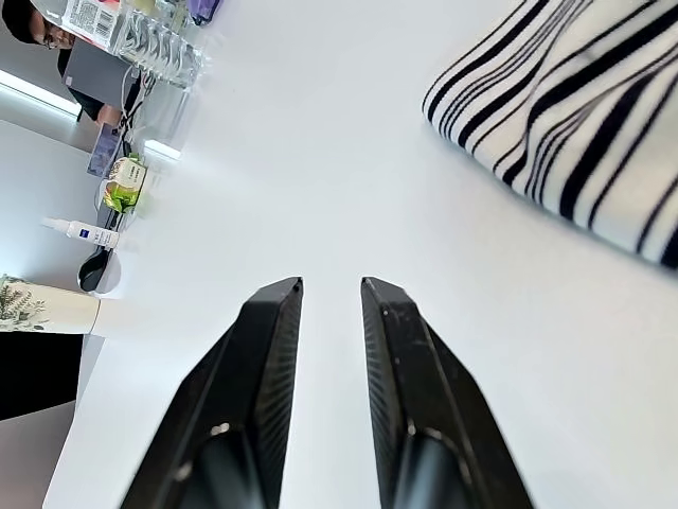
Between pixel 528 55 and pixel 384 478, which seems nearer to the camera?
pixel 384 478

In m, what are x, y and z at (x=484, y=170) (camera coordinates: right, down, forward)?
(0.055, -0.040, 0.124)

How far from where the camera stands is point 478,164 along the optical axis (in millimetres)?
126

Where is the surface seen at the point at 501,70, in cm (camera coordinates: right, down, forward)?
(6.1, -7.7, 12.2)

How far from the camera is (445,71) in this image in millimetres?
144

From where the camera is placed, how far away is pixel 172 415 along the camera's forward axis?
0.06 meters

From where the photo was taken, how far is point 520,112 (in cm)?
11.2

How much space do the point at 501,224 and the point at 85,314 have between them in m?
0.67

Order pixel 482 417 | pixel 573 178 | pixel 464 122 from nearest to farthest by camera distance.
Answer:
1. pixel 482 417
2. pixel 573 178
3. pixel 464 122

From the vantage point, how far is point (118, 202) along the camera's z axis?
0.56 m

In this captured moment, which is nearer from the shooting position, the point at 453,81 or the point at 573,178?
the point at 573,178

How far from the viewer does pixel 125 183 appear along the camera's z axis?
0.55 m

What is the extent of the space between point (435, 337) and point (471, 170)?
0.09 m

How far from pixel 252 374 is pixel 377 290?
39 mm

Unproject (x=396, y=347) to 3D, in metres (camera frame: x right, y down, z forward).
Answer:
(0.011, 0.015, 0.063)

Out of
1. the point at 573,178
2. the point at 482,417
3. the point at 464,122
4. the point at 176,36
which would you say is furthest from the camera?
the point at 176,36

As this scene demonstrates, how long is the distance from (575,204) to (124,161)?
2.175 feet

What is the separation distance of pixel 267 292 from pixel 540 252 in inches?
3.42

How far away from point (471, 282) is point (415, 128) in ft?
0.27

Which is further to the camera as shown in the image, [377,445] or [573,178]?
[573,178]

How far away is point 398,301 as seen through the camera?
0.256ft

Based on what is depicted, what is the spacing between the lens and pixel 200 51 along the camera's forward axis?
0.50m

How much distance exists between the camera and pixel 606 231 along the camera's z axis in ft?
0.29
